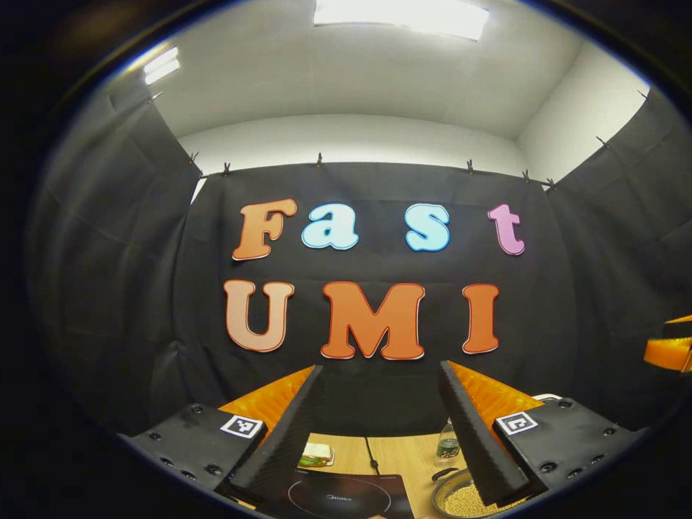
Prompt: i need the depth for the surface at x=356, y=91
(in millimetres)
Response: 2013 millimetres

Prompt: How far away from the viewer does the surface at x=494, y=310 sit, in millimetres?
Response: 737 millimetres

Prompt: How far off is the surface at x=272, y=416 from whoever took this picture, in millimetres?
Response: 79 millimetres

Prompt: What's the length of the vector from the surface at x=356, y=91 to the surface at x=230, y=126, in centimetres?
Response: 178.3 centimetres

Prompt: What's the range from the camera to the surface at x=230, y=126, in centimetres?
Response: 244.9 centimetres

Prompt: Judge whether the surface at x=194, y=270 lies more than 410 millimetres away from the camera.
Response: yes

